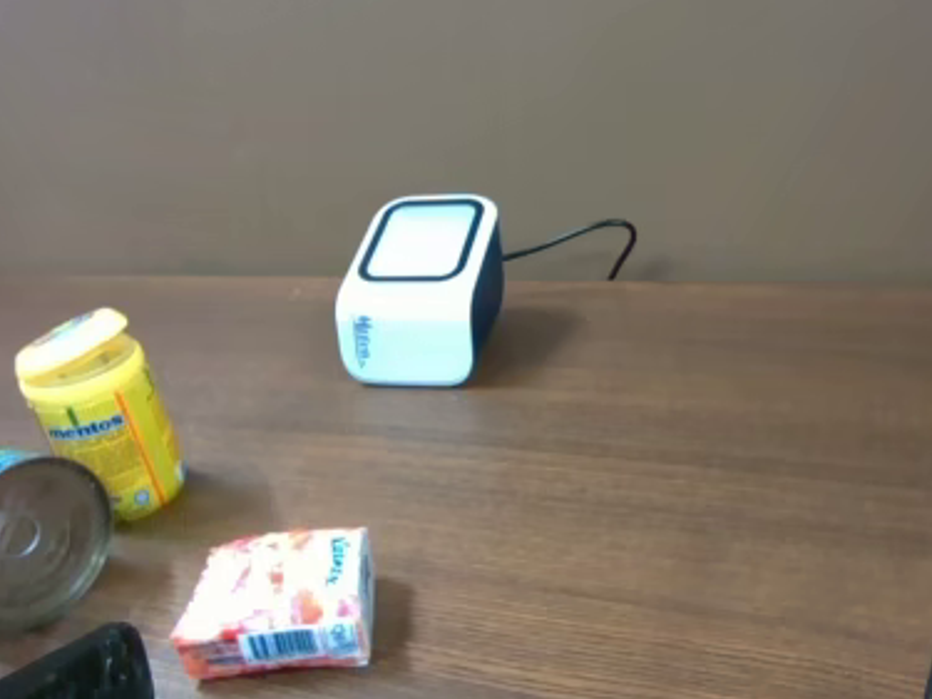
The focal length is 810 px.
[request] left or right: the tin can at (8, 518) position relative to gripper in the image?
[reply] Left
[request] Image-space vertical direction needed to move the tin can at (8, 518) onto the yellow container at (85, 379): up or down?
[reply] Up
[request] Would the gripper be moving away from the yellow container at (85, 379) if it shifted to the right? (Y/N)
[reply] Y
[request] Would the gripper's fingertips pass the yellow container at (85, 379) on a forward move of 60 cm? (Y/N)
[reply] Y
